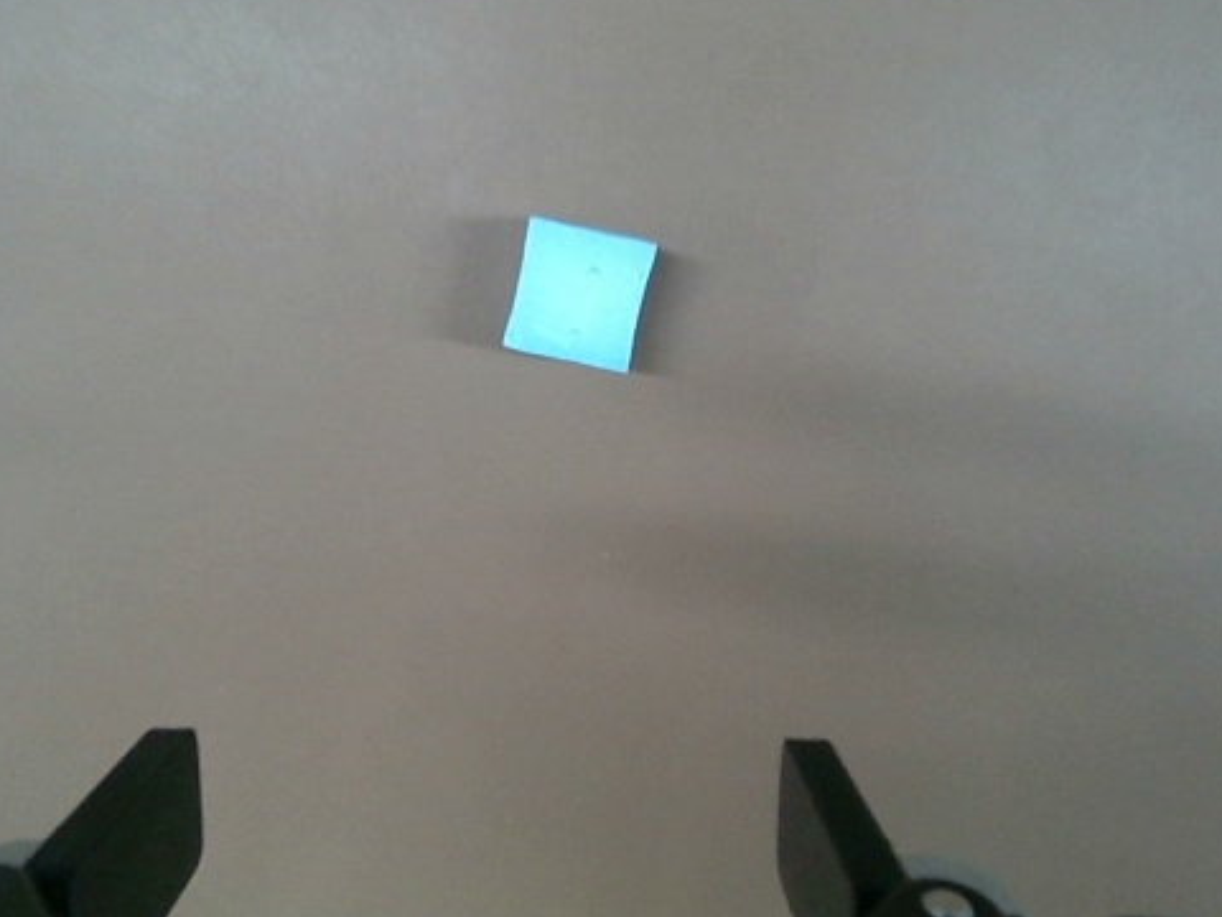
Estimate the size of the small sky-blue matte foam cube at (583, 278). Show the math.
True size ≈ 6.2 cm
Edge pixels: (566, 361), (594, 229)
Apparent size = sqrt((594 - 566)^2 + (361 - 229)^2) = 135 px
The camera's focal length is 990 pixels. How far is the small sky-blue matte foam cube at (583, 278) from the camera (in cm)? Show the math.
Depth = focal length * true size / apparent size = 990 * 6.2 / 135 = 45.5 cm
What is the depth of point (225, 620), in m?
0.55
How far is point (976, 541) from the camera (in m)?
0.54
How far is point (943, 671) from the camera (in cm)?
55.5
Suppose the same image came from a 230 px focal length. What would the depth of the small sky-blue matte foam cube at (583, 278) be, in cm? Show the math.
Depth = focal length * true size / apparent size = 230 * 6.2 / 135 = 10.6 cm
